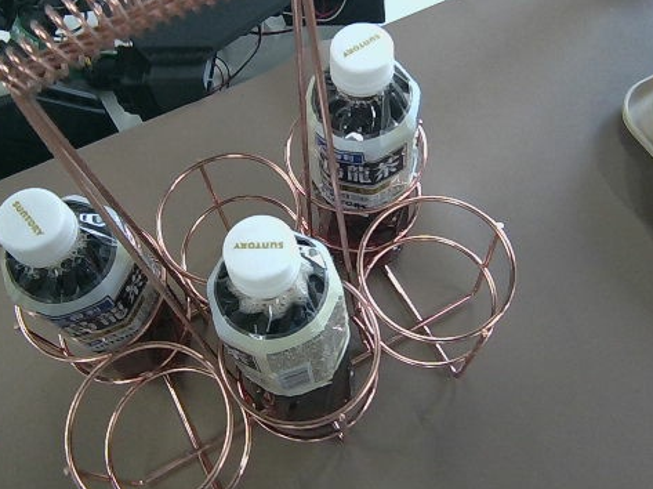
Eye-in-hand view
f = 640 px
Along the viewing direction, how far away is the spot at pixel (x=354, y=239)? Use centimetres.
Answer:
42.3 cm.
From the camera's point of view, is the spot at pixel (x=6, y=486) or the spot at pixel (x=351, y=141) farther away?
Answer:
The spot at pixel (x=6, y=486).
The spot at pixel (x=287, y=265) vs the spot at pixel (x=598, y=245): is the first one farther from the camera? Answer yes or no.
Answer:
No.
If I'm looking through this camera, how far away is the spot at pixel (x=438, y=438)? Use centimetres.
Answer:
43.1 cm.
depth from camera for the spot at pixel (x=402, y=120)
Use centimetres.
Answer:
32.0 cm.
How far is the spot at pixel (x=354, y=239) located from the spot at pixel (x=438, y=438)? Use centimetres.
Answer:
14.3 cm.
